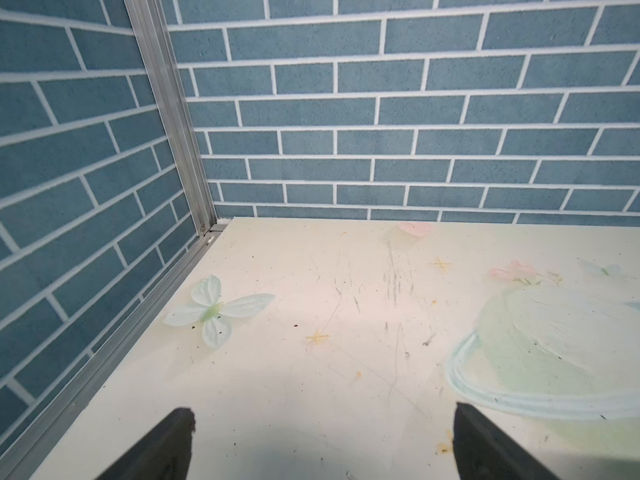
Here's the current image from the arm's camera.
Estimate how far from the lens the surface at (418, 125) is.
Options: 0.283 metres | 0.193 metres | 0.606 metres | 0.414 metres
0.414 metres
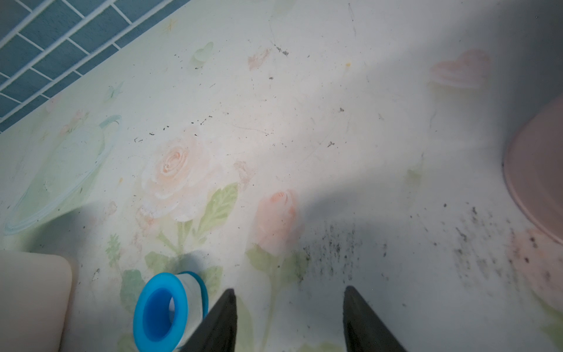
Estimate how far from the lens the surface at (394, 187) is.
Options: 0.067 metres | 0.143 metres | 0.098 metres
0.143 metres
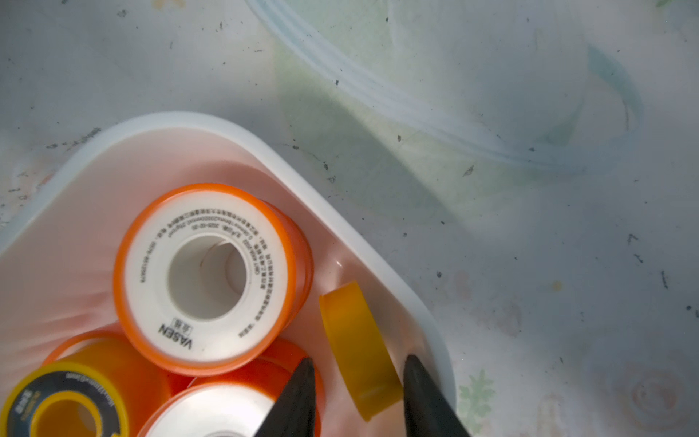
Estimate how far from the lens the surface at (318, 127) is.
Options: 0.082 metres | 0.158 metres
0.158 metres
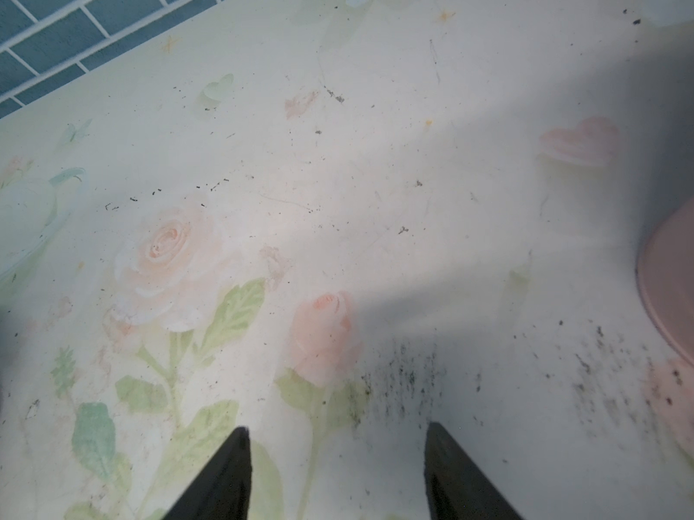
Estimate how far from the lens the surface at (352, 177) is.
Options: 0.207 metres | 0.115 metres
0.207 metres
